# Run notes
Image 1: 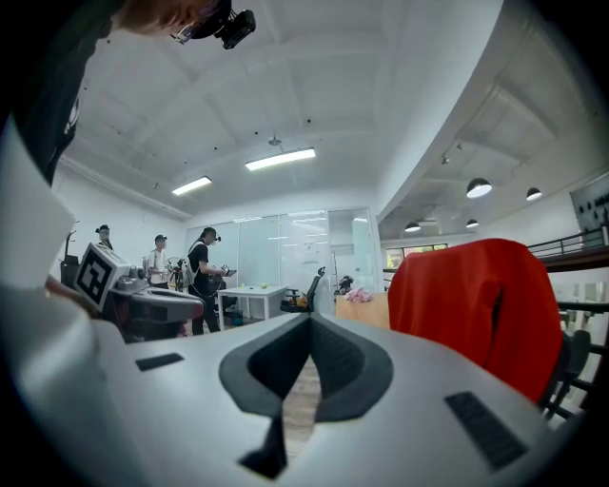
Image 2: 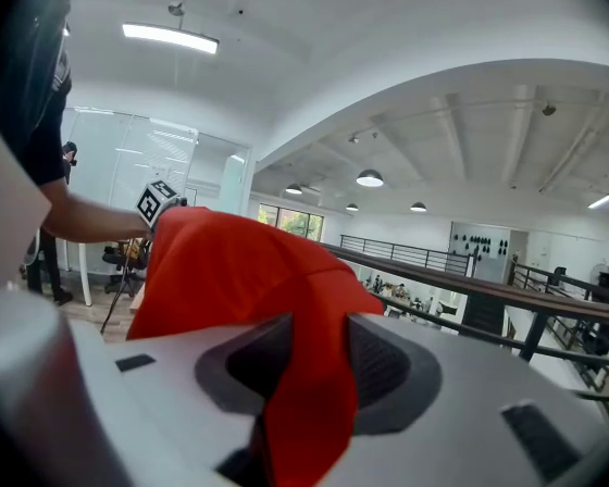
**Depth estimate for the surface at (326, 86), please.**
The surface at (326, 86) sits about 4.5 feet away.

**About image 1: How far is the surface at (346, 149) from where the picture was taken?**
Estimated at 9.4 feet.

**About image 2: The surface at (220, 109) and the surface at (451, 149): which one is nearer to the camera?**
Going with the surface at (220, 109).

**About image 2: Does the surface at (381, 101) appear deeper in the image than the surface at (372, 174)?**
no

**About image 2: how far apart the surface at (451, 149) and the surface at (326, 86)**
Somewhere around 13.0 feet.

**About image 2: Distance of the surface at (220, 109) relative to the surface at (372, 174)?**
I get 9.9 feet.

